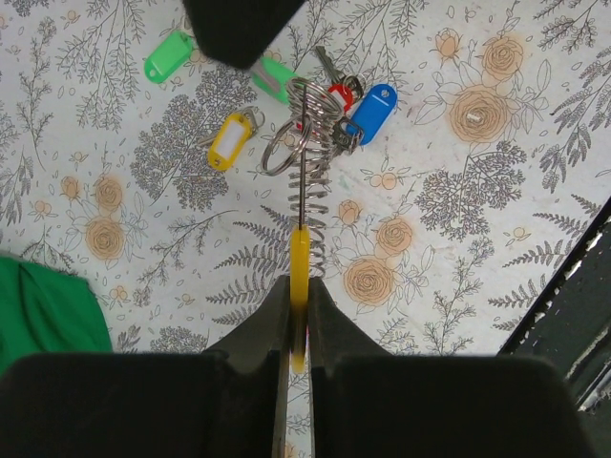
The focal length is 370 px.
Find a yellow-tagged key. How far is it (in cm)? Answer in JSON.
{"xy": [236, 131], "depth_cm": 29.2}
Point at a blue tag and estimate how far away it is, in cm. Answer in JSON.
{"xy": [378, 102], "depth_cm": 27.3}
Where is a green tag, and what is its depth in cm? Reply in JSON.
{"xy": [173, 52], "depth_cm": 29.4}
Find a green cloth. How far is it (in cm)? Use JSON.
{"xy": [50, 309], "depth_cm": 33.0}
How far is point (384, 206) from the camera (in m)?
0.285
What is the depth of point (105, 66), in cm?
31.0
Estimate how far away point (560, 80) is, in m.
0.252
